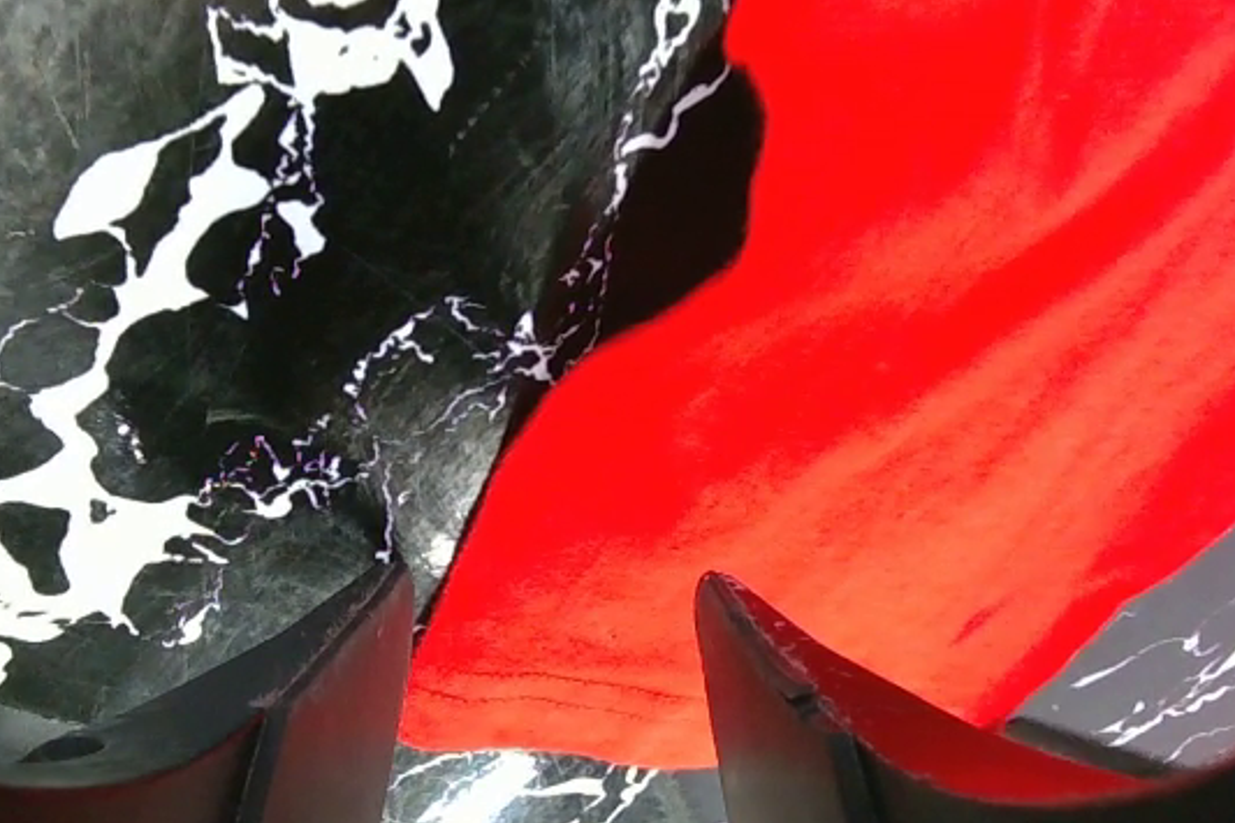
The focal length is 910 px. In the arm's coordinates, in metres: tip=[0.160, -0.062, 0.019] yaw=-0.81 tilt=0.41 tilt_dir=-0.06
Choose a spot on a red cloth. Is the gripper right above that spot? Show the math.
Red cloth: at (985, 379)
Where the gripper would land: (531, 551)
Error right in the image ≈ 0.088 m
Error up in the image ≈ 0.023 m
Image right, in the arm's axes = (cos(yaw), sin(yaw)) = (cos(-0.81), sin(-0.81)) = (0.689, -0.724)
Image up, in the arm's axes = (-sin(yaw), cos(yaw)) = (0.724, 0.689)
Move = error right × image right + error up × image up = 0.088 × (0.689, -0.724) + 0.023 × (0.724, 0.689) = (0.077, -0.048) m
Target = tip + move = (0.160, -0.062) + (0.077, -0.048) = (0.237, -0.110) m
Length of the move = √(0.077² + (-0.048)²) = 0.091 m
Lined up (within 0.02 m)? 0.091 ≥ 0.02, so no
